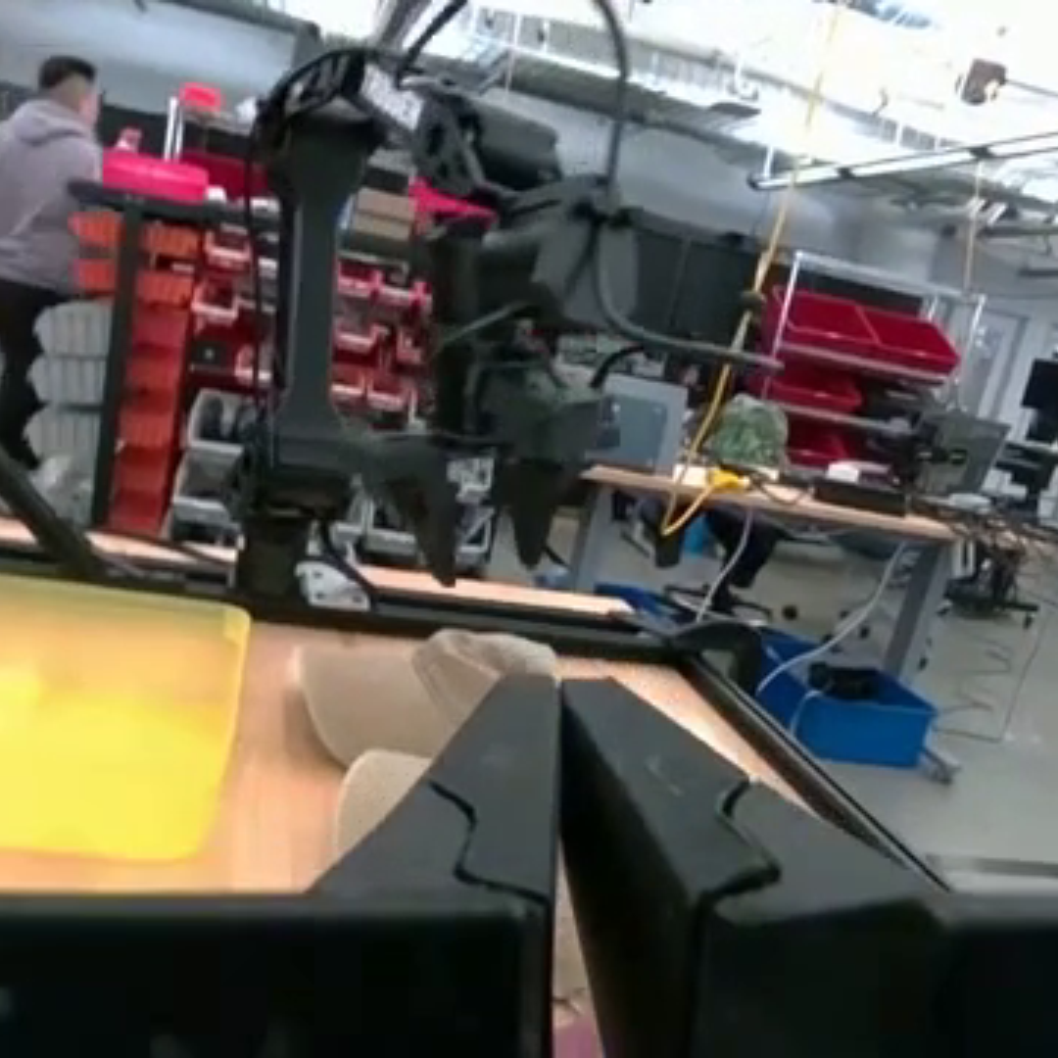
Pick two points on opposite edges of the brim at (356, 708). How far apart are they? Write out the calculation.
True span ≈ 7.7 cm
Edge pixels: (307, 708), (433, 708)
Span in the image = 433 − 307 = 126 px
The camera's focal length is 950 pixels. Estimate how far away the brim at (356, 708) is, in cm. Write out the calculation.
Distance from the camera = focal length × true span ÷ span in the image = 950 × 7.7 ÷ 126 = 58.1 cm
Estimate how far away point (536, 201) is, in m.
0.48
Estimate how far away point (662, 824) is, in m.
0.07
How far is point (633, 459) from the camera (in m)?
2.17
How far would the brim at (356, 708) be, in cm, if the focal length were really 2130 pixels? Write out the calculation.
Distance from the camera = focal length × true span ÷ span in the image = 2130 × 7.7 ÷ 126 = 130.2 cm
